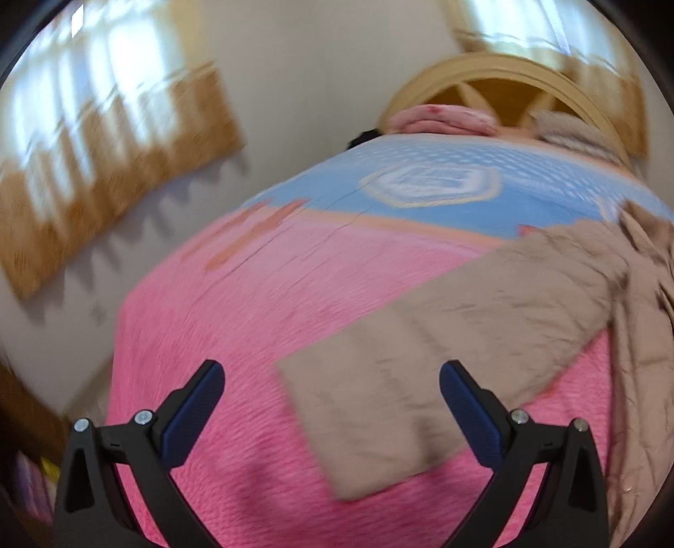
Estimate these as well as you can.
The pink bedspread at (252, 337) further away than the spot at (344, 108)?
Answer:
No.
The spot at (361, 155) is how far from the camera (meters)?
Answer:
0.888 meters.
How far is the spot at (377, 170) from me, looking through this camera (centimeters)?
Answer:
67.5 centimeters.
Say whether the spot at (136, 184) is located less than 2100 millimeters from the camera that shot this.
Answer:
Yes.
